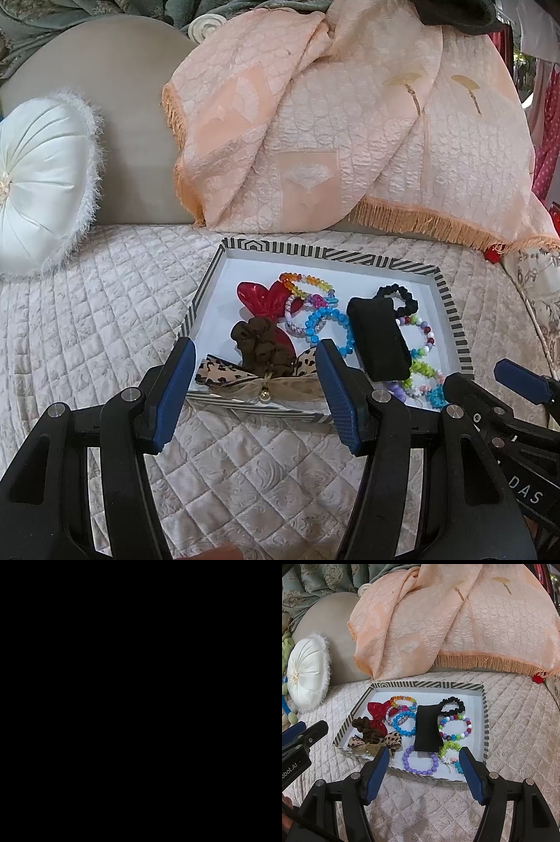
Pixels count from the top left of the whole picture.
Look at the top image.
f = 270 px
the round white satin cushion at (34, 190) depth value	28.0 centimeters
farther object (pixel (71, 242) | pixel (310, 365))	pixel (71, 242)
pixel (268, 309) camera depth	30.2 centimeters
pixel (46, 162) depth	27.9 centimeters
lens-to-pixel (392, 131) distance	33.6 centimeters
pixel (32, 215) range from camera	29.1 centimeters
